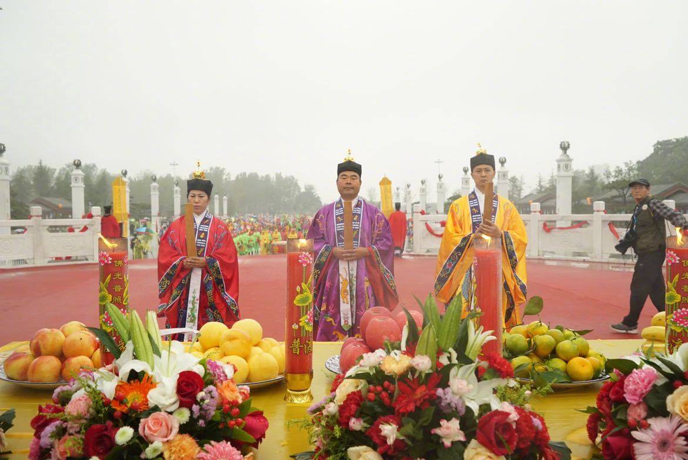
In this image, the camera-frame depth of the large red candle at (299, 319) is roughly 5.7 ft.
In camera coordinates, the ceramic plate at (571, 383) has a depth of 6.0 ft.
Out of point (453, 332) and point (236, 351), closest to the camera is point (453, 332).
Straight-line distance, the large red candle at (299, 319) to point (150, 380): 1.4 ft.
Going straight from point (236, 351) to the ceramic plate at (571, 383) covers 3.1 ft.
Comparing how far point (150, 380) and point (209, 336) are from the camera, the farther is point (209, 336).
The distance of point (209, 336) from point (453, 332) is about 2.7 ft.
